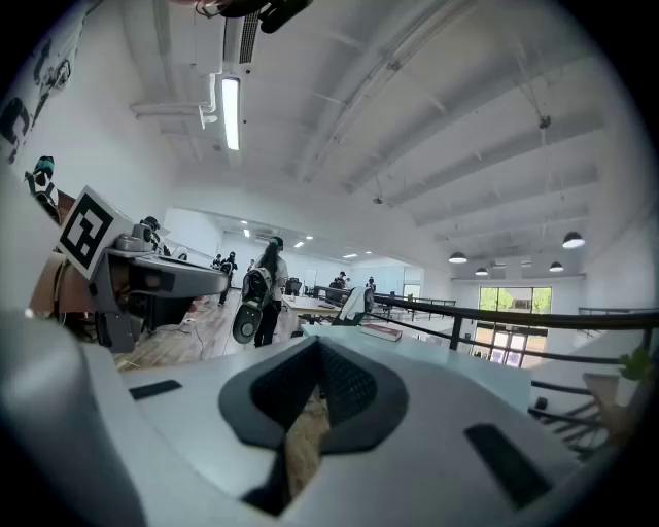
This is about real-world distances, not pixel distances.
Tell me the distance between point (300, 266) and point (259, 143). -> 3.70 m
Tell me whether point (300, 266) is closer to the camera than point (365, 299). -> no
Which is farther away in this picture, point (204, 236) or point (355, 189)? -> point (204, 236)
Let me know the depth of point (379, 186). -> 3.48 m
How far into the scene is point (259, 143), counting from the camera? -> 2.57 m
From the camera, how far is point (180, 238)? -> 3.38 m
